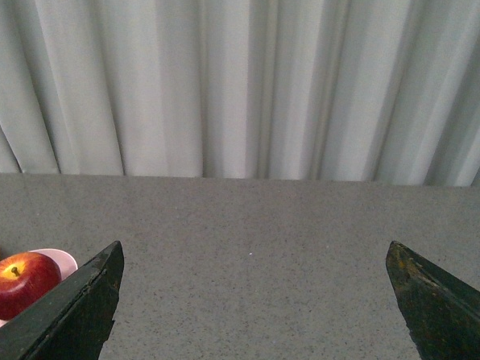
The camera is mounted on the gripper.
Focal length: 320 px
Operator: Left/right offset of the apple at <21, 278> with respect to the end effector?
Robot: 9.1 in to the left or so.
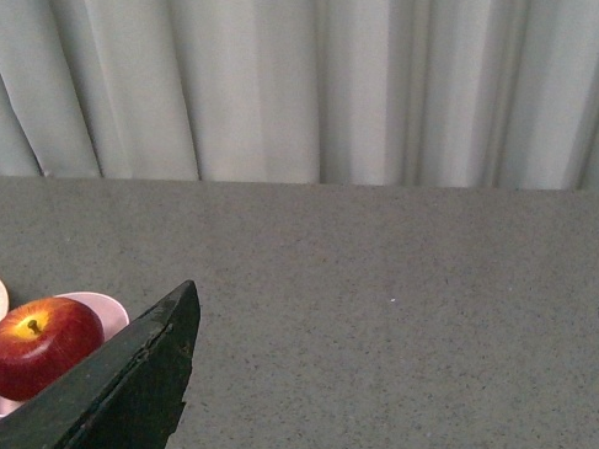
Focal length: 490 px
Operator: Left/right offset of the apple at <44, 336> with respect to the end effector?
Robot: 9.0 in to the left or so.
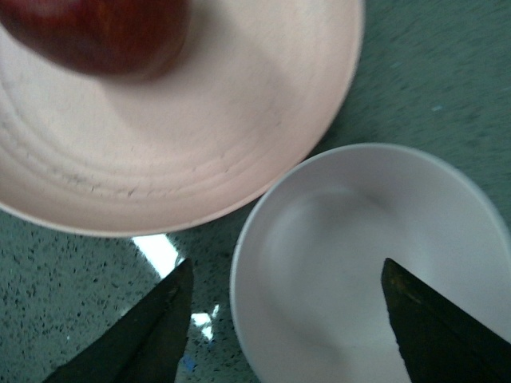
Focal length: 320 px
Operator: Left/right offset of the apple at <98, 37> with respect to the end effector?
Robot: 2.6 in to the left or so.
